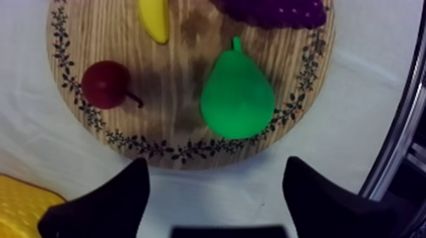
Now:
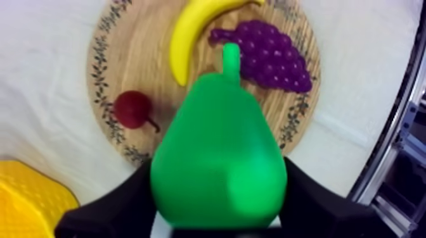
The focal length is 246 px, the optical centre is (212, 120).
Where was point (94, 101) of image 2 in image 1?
[61, 86]
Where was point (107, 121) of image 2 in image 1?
[80, 107]
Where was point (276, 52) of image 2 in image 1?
out of view
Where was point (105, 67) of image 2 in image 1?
[68, 43]
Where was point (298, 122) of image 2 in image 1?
[316, 65]
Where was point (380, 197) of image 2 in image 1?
[415, 144]
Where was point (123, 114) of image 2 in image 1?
[94, 91]
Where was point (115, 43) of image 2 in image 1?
[75, 12]
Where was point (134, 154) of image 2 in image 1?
[118, 139]
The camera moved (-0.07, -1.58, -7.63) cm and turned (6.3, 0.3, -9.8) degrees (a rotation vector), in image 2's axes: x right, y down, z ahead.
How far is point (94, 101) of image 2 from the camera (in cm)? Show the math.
In image 1: (61, 86)
Lens distortion: too large to triangulate
Depth by eye: about 34.2 cm
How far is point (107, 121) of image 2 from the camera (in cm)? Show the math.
In image 1: (80, 107)
Lens distortion: too large to triangulate
Depth by eye: about 34.8 cm
